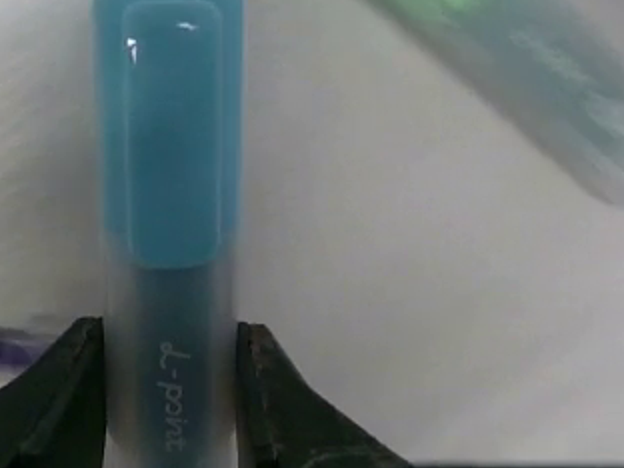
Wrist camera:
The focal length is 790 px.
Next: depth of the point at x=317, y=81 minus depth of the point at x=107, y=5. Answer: 5.3 cm
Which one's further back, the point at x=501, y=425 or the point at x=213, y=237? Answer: The point at x=501, y=425
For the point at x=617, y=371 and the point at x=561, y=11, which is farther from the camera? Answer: The point at x=617, y=371
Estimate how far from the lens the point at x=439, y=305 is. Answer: 20.0 cm
